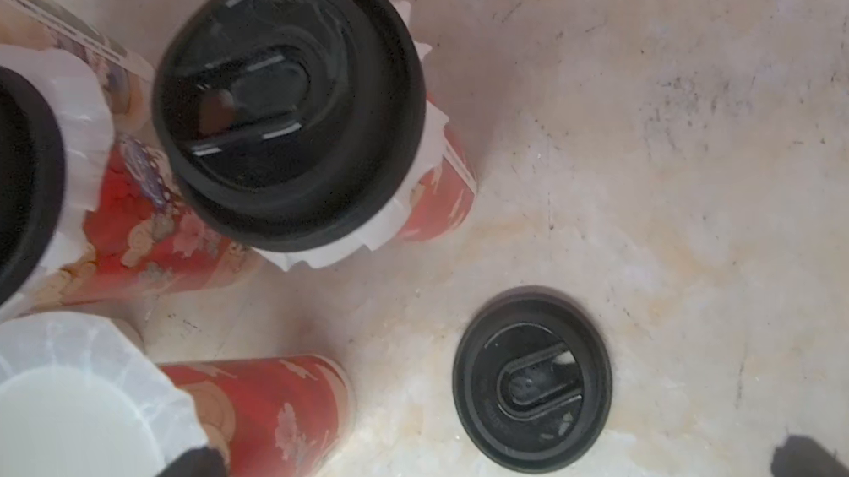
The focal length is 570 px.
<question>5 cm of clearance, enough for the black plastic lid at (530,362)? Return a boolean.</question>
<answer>False</answer>
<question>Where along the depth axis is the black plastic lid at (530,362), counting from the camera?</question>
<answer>311 mm or so.</answer>
